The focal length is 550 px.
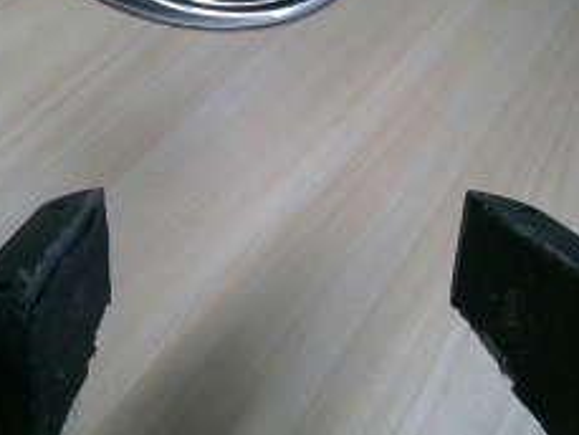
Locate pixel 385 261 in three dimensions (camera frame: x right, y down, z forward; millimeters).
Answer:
(29, 14, 174)

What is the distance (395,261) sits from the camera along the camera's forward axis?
0.576 ft

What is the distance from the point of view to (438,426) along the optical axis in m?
0.157

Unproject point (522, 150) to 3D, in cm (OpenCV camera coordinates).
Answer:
(8.4, -2.5, 20.9)

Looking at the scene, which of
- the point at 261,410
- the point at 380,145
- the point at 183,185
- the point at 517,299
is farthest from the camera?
the point at 380,145

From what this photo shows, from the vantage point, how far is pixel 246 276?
0.527 ft

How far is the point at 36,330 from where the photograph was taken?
6.7 centimetres

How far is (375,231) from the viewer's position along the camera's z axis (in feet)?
0.584

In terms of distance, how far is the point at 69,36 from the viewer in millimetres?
180

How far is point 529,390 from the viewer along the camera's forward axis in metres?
0.086

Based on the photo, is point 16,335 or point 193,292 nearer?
point 16,335

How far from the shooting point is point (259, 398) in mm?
147

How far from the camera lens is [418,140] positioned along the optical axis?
19.9 centimetres

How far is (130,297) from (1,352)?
84mm

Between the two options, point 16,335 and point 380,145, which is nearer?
point 16,335

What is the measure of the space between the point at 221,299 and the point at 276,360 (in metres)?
0.023

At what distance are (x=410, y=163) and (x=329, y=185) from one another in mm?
32

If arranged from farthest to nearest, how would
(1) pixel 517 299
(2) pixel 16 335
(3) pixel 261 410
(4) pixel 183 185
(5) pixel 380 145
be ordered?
1. (5) pixel 380 145
2. (4) pixel 183 185
3. (3) pixel 261 410
4. (1) pixel 517 299
5. (2) pixel 16 335

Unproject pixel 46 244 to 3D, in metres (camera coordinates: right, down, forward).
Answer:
(-0.035, 0.004, 0.075)

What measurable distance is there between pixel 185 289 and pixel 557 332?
0.099 m

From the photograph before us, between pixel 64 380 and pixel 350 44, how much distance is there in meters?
0.170

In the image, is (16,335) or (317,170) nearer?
(16,335)

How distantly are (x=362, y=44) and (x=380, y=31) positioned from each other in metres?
0.011
